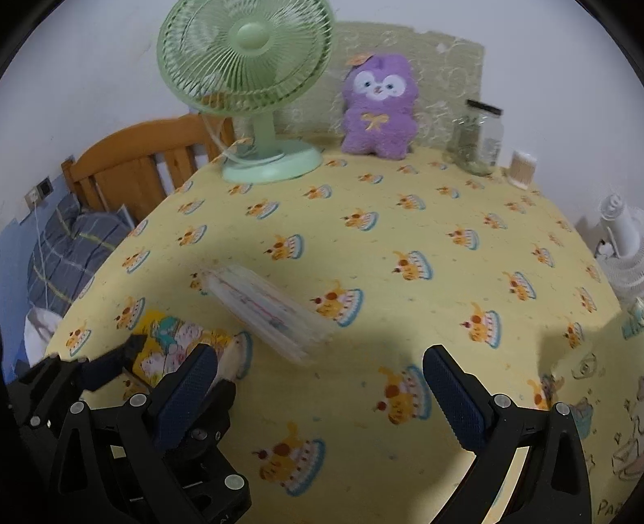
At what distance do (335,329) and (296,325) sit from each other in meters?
0.029

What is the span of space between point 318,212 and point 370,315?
0.145 metres

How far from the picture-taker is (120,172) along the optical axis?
61.6 centimetres

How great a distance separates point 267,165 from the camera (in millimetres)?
357

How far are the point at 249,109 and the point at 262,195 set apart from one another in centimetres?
11.9

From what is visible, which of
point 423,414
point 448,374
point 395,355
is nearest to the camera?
point 448,374

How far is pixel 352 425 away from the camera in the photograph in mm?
120

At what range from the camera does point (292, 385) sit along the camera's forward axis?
0.461ft

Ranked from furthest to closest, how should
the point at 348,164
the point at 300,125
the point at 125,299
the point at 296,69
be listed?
the point at 300,125 → the point at 348,164 → the point at 296,69 → the point at 125,299

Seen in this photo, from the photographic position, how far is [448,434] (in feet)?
0.356

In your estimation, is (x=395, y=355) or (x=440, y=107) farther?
(x=440, y=107)

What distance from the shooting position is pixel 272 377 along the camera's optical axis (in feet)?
0.474

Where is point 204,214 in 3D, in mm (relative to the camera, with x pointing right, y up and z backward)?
(-150, 62, -294)

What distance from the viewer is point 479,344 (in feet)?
0.497

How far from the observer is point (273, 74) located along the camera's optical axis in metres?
0.234

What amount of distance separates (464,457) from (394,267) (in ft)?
0.528

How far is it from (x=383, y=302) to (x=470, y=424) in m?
0.129

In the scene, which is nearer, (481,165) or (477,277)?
(477,277)

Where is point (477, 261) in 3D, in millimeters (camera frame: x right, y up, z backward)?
(154, 3, -216)

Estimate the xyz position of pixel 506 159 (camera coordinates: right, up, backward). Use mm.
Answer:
(431, 249, -437)

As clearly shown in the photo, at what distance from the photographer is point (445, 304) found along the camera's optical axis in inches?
7.12

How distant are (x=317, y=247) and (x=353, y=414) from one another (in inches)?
5.97

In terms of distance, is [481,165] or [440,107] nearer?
[481,165]
